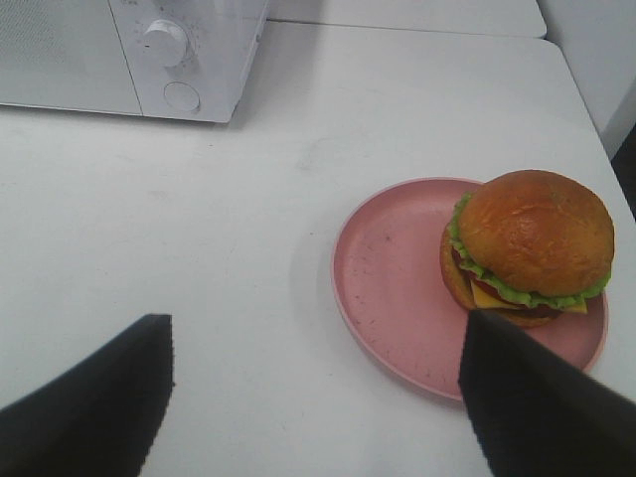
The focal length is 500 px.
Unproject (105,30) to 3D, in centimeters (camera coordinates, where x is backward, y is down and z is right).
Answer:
(-45.2, -17.0, -19.1)

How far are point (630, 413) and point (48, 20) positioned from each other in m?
0.517

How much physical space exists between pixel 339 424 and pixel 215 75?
33.0 cm

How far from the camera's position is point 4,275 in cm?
41.4

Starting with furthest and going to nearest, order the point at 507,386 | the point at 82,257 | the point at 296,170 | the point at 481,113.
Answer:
the point at 481,113
the point at 296,170
the point at 82,257
the point at 507,386

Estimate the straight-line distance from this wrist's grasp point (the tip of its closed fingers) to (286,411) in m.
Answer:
0.251

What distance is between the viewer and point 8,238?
1.440 ft

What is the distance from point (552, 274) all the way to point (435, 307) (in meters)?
0.093

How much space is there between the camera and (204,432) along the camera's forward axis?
337mm

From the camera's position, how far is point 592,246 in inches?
13.52

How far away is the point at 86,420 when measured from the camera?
7.7 cm

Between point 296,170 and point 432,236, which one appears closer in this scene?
point 432,236

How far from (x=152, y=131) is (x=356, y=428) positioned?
1.207 feet

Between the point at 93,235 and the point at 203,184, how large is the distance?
10.8 centimetres

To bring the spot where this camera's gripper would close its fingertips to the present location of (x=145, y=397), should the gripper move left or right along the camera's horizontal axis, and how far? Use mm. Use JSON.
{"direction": "left", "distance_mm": 35}

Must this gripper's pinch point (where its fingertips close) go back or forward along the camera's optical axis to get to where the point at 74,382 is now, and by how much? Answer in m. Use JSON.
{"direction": "back", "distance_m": 0.036}

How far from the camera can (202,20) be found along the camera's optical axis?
435 mm

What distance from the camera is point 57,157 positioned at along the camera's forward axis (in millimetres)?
507

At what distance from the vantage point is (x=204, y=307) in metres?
0.399

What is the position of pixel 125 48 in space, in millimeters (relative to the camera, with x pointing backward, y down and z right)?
(-463, -158, -178)

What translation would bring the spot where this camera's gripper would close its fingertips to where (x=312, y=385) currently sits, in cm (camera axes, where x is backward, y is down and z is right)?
(-24.0, 8.9, -0.4)

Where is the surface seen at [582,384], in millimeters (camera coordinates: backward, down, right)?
(-85, 28, 45)

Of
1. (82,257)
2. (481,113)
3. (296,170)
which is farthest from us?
(481,113)

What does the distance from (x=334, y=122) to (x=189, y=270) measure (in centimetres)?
23.9

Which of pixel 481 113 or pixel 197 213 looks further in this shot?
pixel 481 113

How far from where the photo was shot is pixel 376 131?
547 millimetres

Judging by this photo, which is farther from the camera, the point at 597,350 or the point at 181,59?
the point at 181,59
